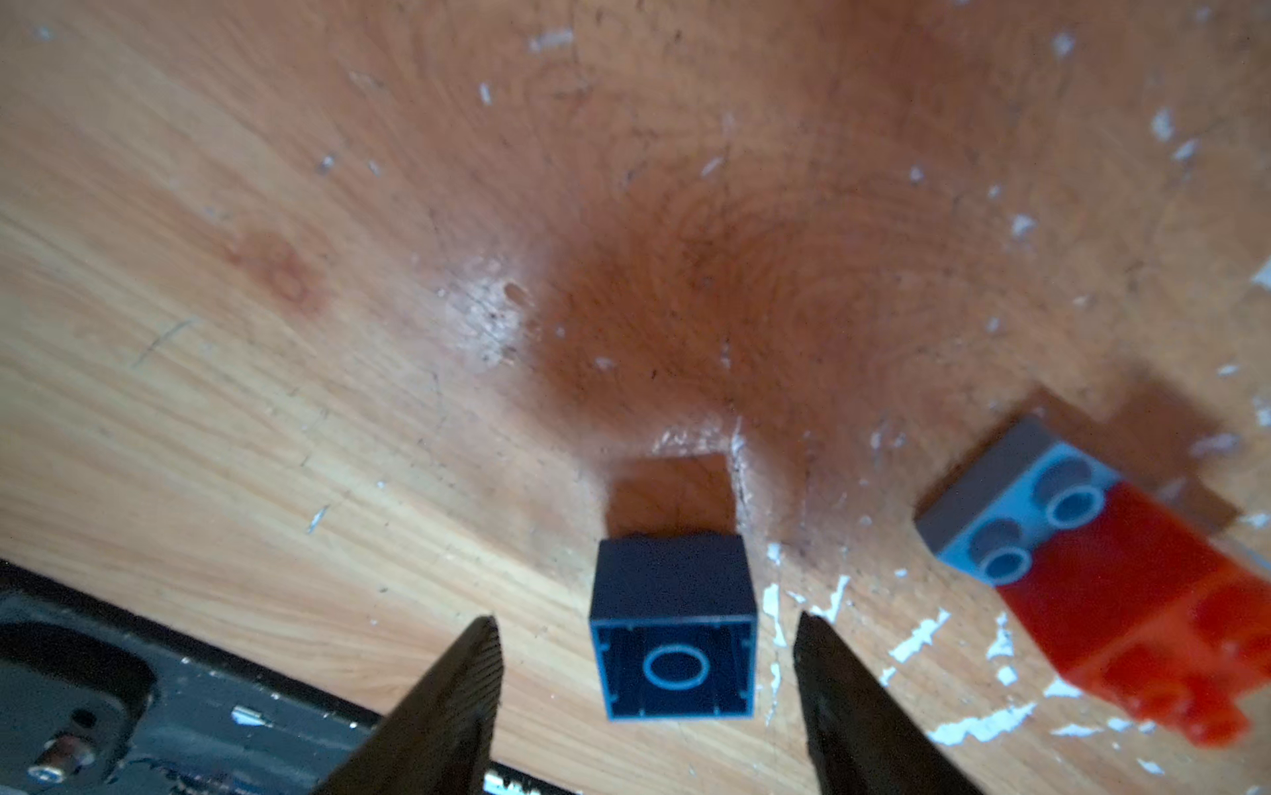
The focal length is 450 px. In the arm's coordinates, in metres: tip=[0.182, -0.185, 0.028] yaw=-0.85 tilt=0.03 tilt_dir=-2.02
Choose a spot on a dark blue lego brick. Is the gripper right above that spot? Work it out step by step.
Dark blue lego brick: at (671, 599)
Spot straight below the gripper: (642, 636)
Error right in the picture ≈ 0.005 m
Error up in the picture ≈ 0.015 m
Picture right, in the arm's axes = (cos(yaw), sin(yaw)) = (cos(-0.85), sin(-0.85)) = (0.660, -0.751)
Picture up, in the arm's axes = (-sin(yaw), cos(yaw)) = (0.751, 0.660)
Move = error right · picture right + error up · picture up = 0.005 · (0.660, -0.751) + 0.015 · (0.751, 0.660) = (0.015, 0.006) m
New position = tip + move = (0.182, -0.185) + (0.015, 0.006) = (0.197, -0.179) m
Length of the move = √(0.015² + 0.006²) = 0.016 m
Lined up (within 0.02 m)? 0.016 < 0.02, so yes
